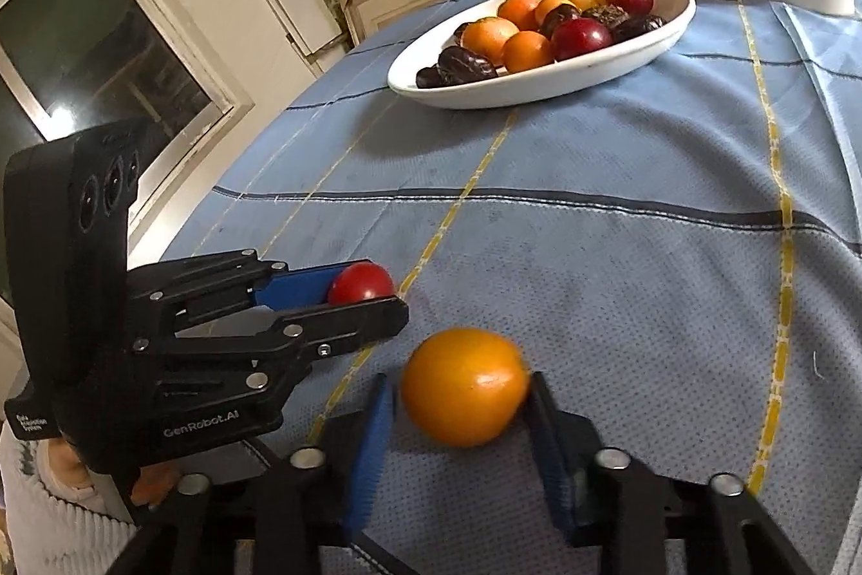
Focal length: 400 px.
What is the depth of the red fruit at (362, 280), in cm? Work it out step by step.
Real size ≈ 2.7 cm
Edges: (329, 287), (390, 276)
Size in pixels = √((390 − 329)² + (287 − 276)²) = 62 px
Distance from the camera = focal length × real size ÷ size in pixels = 400 × 2.7 ÷ 62 = 17.4 cm
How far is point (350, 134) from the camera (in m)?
0.340
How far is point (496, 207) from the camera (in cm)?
18.9
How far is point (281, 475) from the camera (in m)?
0.070
